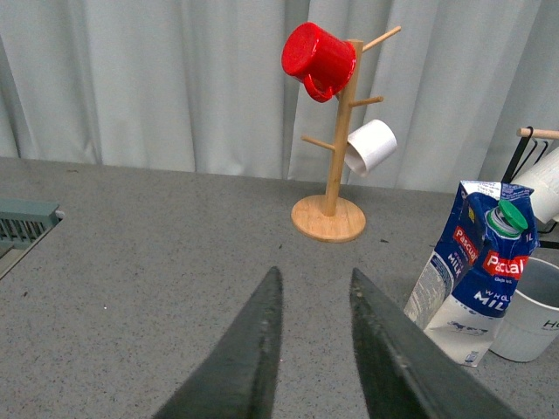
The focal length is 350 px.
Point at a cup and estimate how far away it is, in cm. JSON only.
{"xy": [317, 58], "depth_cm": 41.3}
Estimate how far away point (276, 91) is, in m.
0.64
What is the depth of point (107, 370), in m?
0.37
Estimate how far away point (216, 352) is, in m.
0.07
